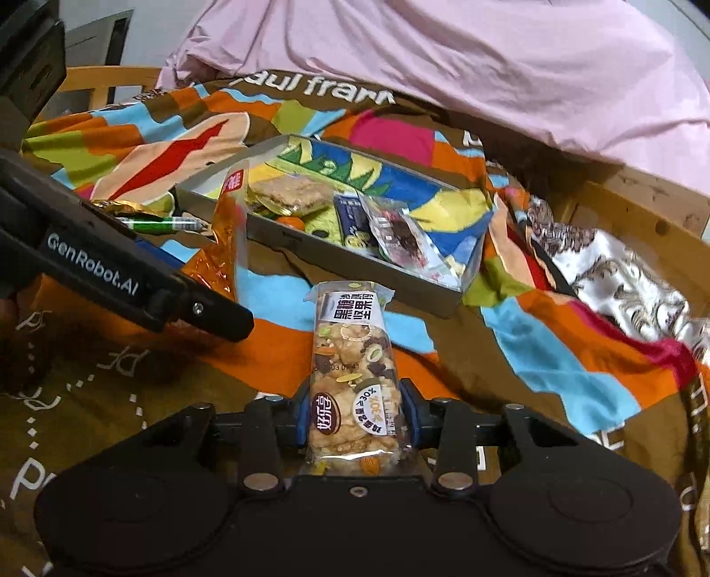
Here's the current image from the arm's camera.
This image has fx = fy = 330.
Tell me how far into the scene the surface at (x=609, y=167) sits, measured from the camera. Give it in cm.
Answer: Roughly 48.5cm
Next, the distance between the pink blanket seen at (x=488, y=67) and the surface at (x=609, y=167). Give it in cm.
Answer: Roughly 31.8cm
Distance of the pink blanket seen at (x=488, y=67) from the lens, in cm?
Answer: Roughly 50.5cm
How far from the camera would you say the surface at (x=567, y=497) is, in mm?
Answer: Roughly 45mm
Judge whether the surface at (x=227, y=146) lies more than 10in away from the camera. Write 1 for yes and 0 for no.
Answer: 1
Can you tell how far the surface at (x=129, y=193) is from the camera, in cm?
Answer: Roughly 32.4cm
